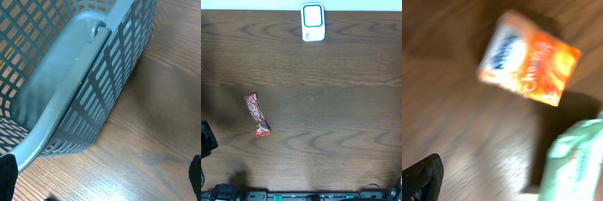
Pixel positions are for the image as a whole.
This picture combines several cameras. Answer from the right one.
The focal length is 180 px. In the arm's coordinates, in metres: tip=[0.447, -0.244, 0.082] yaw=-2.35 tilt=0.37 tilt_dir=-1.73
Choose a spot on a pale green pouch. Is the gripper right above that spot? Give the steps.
Pale green pouch: at (573, 162)
Where the gripper would land: (502, 115)
Gap right in the picture ≈ 0.060 m
Gap up in the picture ≈ -0.039 m
Picture right, in the arm's axes = (cos(yaw), sin(yaw)) = (cos(-2.35), sin(-2.35)) = (-0.703, -0.711)
Picture up, in the arm's axes = (-sin(yaw), cos(yaw)) = (0.711, -0.703)
Move = gap right * picture right + gap up * picture up = 0.060 * (-0.703, -0.711) + (-0.039) * (0.711, -0.703) = (-0.070, -0.015) m
New position = tip + move = (0.447, -0.244) + (-0.070, -0.015) = (0.377, -0.259) m
Distance to move = sqrt((-0.070)^2 + (-0.015)^2) = 0.072 m
Lined up (within 0.02 m)? 0.072 >= 0.02, so no
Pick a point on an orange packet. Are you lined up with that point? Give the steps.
Orange packet: at (528, 58)
Where the gripper would land: (502, 115)
Gap right in the picture ≈ 0.017 m
Gap up in the picture ≈ 0.055 m
Picture right, in the arm's axes = (cos(yaw), sin(yaw)) = (cos(-2.35), sin(-2.35)) = (-0.703, -0.711)
Picture up, in the arm's axes = (-sin(yaw), cos(yaw)) = (0.711, -0.703)
Move = gap right * picture right + gap up * picture up = 0.017 * (-0.703, -0.711) + 0.055 * (0.711, -0.703) = (0.027, -0.051) m
New position = tip + move = (0.447, -0.244) + (0.027, -0.051) = (0.474, -0.295) m
Distance to move = sqrt(0.027^2 + (-0.051)^2) = 0.058 m
Lined up (within 0.02 m)? 0.058 >= 0.02, so no
